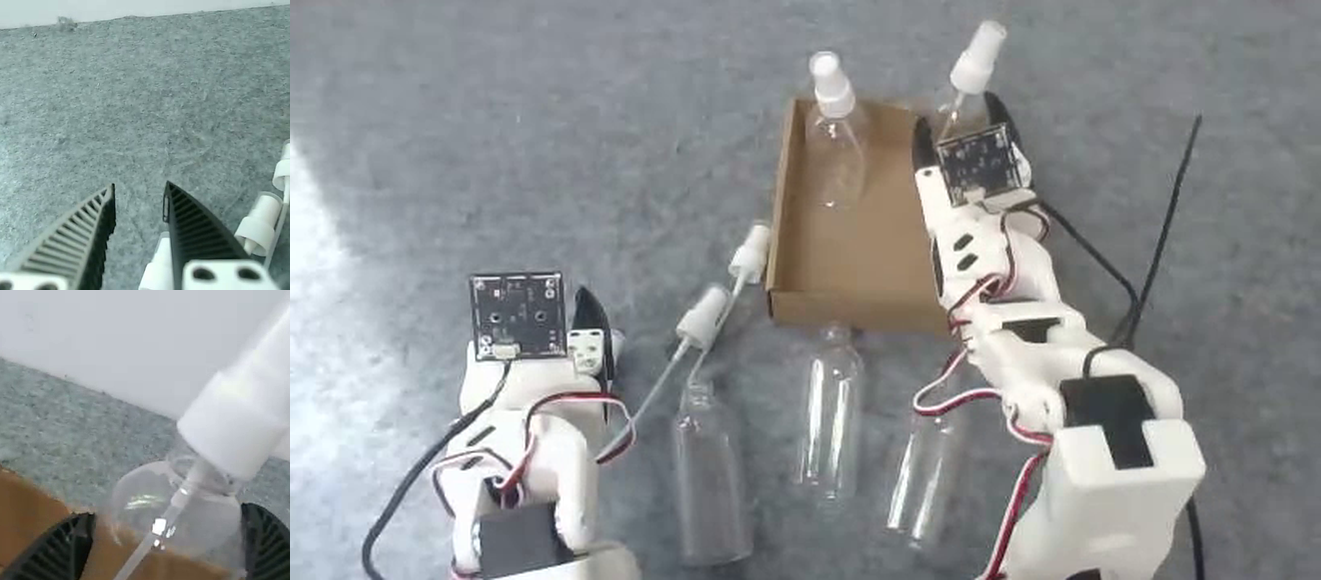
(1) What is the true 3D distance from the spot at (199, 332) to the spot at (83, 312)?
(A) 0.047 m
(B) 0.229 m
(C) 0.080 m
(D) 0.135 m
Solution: C
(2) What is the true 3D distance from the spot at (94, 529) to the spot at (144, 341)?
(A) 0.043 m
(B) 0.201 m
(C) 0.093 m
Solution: B
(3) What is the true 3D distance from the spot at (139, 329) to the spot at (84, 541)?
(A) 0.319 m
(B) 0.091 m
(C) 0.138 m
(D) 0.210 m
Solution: D
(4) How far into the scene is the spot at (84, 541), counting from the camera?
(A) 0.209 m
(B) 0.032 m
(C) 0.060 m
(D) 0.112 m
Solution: D
